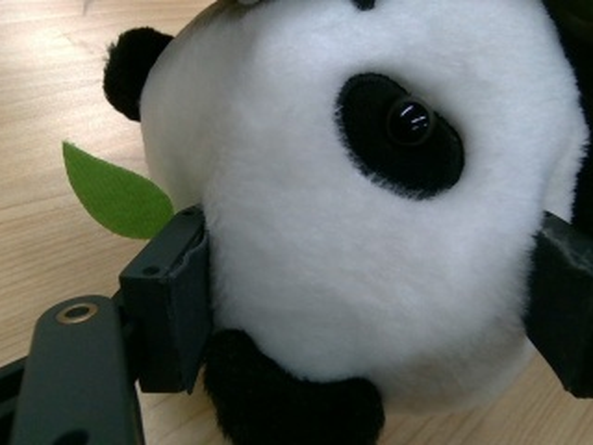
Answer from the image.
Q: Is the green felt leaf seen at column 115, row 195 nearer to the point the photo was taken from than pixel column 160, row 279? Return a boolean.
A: false
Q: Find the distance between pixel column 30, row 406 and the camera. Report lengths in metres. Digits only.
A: 0.049
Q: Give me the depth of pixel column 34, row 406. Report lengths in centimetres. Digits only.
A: 4.9
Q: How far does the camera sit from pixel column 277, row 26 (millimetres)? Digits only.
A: 68
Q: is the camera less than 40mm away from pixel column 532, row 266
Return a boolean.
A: false
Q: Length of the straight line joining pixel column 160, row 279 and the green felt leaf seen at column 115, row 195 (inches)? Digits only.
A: 2.4
